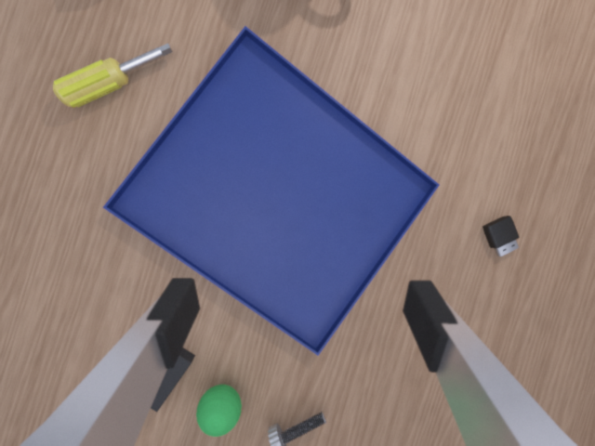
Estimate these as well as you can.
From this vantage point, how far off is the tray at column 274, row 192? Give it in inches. 11.6 in
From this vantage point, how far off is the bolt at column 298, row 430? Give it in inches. 11.4 in
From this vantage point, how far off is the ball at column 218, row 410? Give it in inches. 10.2 in
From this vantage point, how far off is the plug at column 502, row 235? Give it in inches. 12.5 in
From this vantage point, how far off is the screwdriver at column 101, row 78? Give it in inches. 10.1 in
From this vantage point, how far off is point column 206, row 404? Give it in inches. 10.3 in
